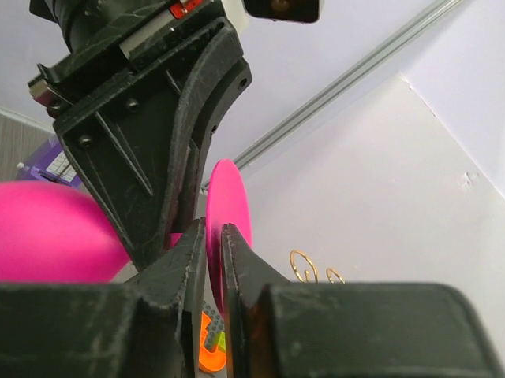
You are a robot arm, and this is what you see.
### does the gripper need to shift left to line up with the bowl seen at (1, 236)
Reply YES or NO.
YES

